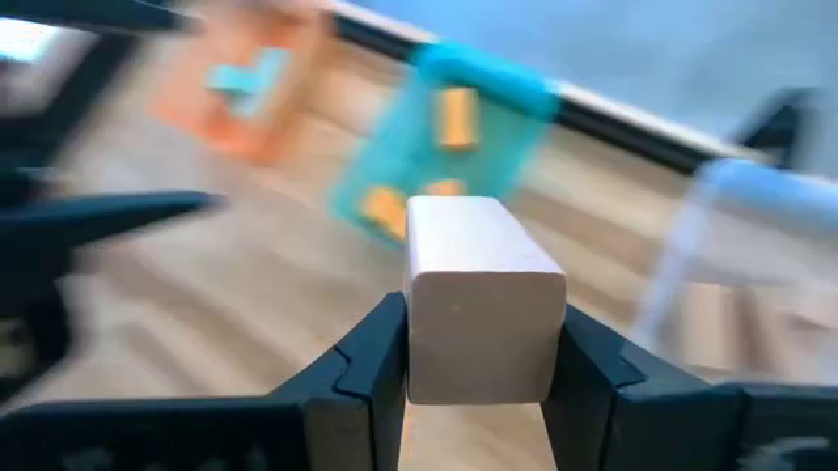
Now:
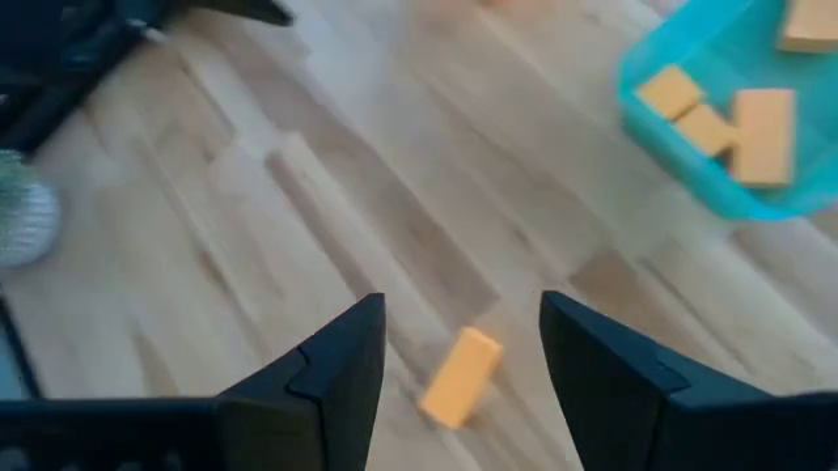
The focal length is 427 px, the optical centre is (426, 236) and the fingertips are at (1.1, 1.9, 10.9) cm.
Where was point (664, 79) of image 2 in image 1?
[373, 194]
